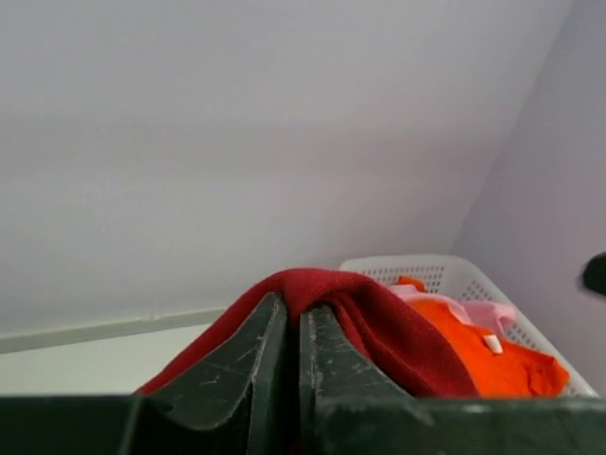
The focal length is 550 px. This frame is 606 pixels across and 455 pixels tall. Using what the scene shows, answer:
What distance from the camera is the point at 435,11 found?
2.289 ft

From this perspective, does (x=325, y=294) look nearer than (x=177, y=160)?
Yes

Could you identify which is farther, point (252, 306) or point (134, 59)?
point (134, 59)

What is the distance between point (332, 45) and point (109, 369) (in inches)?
18.84

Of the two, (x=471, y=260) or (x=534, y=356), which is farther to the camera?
(x=471, y=260)

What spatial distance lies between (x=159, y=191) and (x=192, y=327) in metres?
0.209

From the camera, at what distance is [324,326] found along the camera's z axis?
11.4 centimetres

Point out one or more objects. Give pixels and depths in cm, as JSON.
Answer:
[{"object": "white lattice basket", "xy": [460, 272], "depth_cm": 90.3}, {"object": "cloth", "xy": [385, 326], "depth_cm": 14.4}]

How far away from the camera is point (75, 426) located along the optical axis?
0.032m

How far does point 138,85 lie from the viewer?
0.582 meters

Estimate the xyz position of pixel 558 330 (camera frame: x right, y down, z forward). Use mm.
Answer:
(402, 162, 838)

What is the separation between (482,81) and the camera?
2.662ft

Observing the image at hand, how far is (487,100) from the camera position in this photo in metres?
0.839

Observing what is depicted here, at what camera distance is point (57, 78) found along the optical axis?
21.34 inches

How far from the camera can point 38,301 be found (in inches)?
26.74

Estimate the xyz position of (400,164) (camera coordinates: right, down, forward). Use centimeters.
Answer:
(15.0, -9.5, 83.6)

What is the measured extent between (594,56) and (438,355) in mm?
785

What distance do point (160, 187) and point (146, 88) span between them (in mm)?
126
